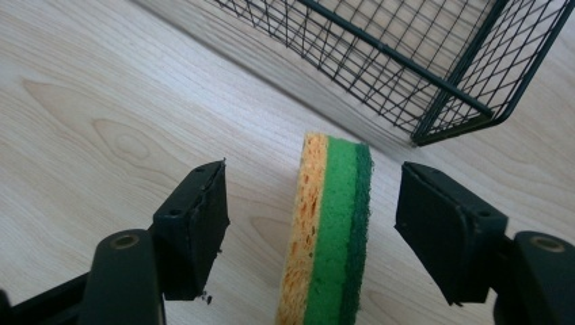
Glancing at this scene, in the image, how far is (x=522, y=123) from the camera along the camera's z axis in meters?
0.201

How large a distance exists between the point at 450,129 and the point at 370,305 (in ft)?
0.395

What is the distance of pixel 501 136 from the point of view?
200mm

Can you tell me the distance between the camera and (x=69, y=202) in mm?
196

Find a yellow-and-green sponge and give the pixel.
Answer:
(328, 229)

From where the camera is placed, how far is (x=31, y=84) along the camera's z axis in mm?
203

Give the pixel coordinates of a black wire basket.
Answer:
(419, 75)

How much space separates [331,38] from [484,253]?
176 millimetres

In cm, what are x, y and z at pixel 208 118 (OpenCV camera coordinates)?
(-5.4, -3.0, 20.1)

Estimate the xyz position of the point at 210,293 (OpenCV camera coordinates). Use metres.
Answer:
(-0.050, 0.086, 0.192)

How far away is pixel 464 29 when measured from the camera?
0.206m

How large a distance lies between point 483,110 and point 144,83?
202mm

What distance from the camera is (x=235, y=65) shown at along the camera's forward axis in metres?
0.204

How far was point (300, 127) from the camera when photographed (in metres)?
0.201

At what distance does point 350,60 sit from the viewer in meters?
0.203

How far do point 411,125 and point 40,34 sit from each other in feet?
0.875
